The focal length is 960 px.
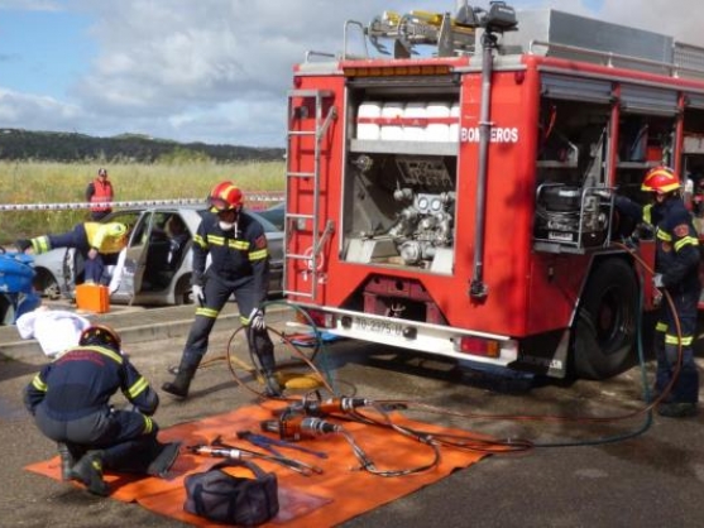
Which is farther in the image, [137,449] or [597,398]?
[597,398]

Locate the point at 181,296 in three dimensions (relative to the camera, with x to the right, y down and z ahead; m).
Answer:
(-2.03, 0.38, 11.47)

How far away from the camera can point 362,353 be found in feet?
30.6

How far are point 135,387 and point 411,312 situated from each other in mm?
3161

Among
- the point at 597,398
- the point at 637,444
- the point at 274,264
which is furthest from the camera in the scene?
the point at 274,264

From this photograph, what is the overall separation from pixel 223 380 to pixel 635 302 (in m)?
3.63

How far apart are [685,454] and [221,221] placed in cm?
383

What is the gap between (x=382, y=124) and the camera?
7892mm

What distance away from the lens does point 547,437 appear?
6.56 m

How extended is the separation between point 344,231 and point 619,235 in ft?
7.48

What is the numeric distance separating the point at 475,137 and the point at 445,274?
1084mm

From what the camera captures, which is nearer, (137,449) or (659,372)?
(137,449)

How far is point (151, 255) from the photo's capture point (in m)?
11.5

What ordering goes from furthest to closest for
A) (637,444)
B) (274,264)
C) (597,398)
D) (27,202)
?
(27,202), (274,264), (597,398), (637,444)

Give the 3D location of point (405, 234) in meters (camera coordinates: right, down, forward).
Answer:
(0.45, -0.25, 8.20)

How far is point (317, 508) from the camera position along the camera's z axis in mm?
5116

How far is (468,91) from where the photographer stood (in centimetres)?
713

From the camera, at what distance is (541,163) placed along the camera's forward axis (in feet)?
23.8

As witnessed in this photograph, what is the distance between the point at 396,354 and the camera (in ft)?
30.4

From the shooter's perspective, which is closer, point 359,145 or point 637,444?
point 637,444

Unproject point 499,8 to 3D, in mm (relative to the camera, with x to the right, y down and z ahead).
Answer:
(1064, -1841, 6912)

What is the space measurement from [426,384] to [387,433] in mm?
1622

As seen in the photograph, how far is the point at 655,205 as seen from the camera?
7.34 metres
